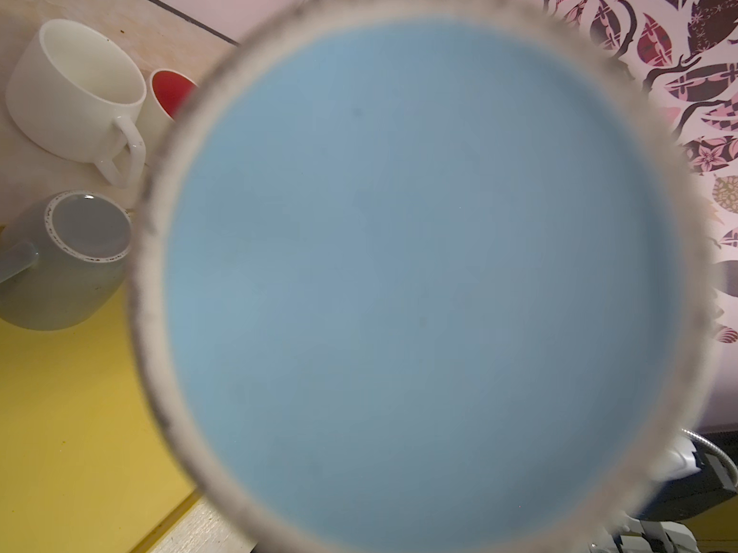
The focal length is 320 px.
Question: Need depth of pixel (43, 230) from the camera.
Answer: 18.4 centimeters.

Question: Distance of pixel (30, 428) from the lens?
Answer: 21.8 centimeters.

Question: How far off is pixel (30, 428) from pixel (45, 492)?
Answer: 4.3 centimeters.

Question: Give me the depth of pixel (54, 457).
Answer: 22.3 centimeters.

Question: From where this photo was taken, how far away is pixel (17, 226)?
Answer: 18.8 centimeters.

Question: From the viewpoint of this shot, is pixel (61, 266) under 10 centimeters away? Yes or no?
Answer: No.

